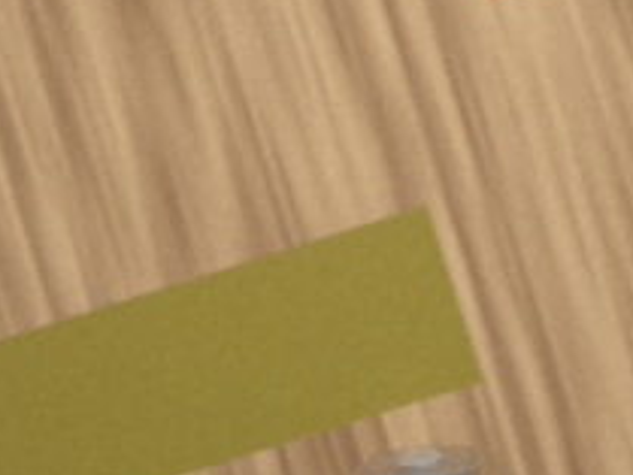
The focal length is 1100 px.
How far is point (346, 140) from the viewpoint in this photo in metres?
0.166

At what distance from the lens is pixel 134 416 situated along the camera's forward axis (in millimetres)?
172

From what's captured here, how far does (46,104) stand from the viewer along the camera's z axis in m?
0.169

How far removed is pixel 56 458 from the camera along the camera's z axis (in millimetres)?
173

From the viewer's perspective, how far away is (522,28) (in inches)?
6.43
